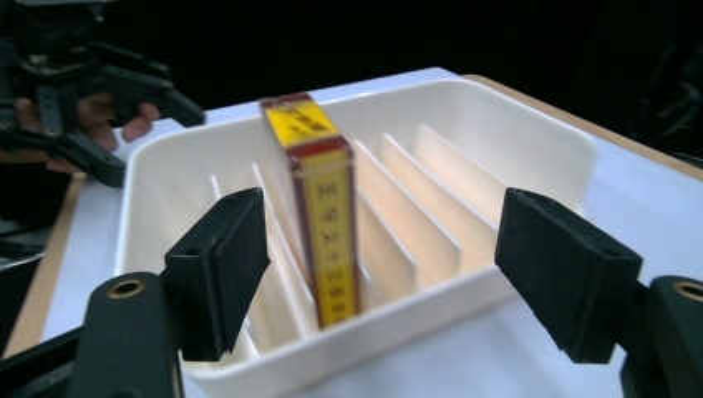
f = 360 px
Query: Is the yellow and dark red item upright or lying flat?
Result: Upright
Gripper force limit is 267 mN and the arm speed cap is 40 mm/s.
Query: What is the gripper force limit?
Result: 267 mN
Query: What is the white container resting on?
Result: The white container is on a white table.
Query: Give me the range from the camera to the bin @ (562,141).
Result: 19.9 centimeters
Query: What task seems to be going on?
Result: Placing or removing a box in a divided bin
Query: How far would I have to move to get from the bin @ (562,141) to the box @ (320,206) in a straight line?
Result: 15.0 centimeters
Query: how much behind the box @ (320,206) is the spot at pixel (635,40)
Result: 100.7 centimeters
